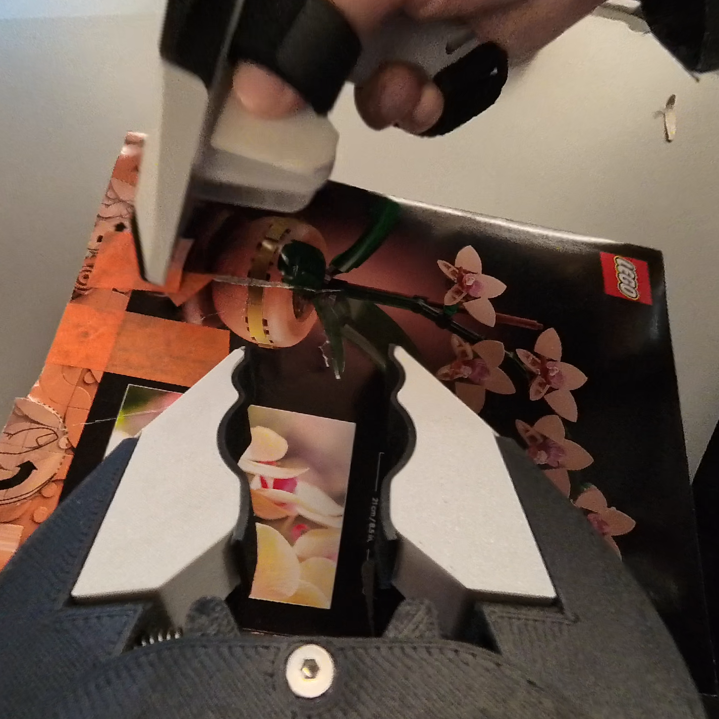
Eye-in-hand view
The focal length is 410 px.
How far is the spot at pixel (x=572, y=57) away from the flat black-and-orange cardboard box at (x=519, y=302)? (Unit: centimeters) Roughly is fine. Answer: roughly 32 cm
Next: the flat black-and-orange cardboard box at (x=519, y=302) or the spot at pixel (x=165, y=52), which is closer to the camera? Answer: the spot at pixel (x=165, y=52)
The spot at pixel (x=50, y=97) or the spot at pixel (x=672, y=43): which one is nearer the camera? Answer: the spot at pixel (x=672, y=43)
Taking 60 cm as the threshold, is the spot at pixel (x=122, y=100) beyond it from the camera? True or false? Answer: false
Can you estimate how far the spot at pixel (x=165, y=52) is from the spot at pixel (x=290, y=587)? (Unit: centimeters) Roughly is fine. Answer: roughly 16 cm
Looking at this photo, what's the depth of the spot at pixel (x=290, y=587)? (Unit: centimeters) Roughly is fine. Answer: roughly 13 cm
I'd like the distance from the camera to the spot at pixel (x=572, y=57). (Unit: centimeters) Roughly is fine. Answer: roughly 38 cm
